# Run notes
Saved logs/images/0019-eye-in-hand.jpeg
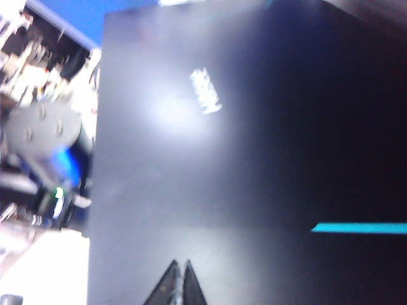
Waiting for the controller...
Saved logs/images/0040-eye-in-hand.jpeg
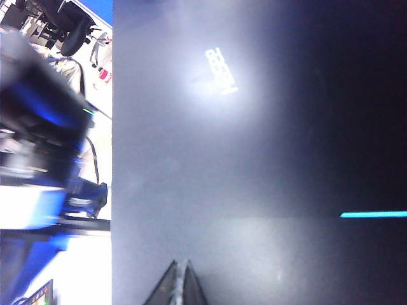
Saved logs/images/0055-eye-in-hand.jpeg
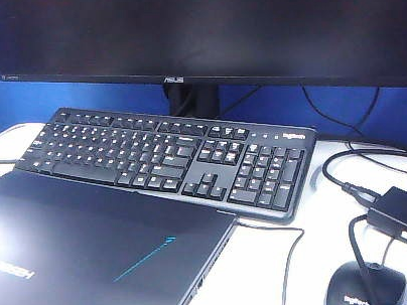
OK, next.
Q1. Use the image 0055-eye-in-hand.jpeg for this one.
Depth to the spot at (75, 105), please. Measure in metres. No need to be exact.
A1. around 0.9 m

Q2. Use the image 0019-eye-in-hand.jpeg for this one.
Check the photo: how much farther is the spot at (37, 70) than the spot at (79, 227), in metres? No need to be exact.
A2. around 3.0 m

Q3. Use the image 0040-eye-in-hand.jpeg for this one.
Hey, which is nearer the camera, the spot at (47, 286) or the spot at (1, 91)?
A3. the spot at (1, 91)

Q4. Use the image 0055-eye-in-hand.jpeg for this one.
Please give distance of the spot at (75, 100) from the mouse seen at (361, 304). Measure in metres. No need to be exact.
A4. around 0.7 m

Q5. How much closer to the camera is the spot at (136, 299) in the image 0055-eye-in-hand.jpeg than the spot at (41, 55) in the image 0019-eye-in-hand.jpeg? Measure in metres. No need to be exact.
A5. 3.1 m

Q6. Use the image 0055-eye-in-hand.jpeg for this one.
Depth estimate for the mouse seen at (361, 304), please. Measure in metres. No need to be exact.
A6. around 0.4 m

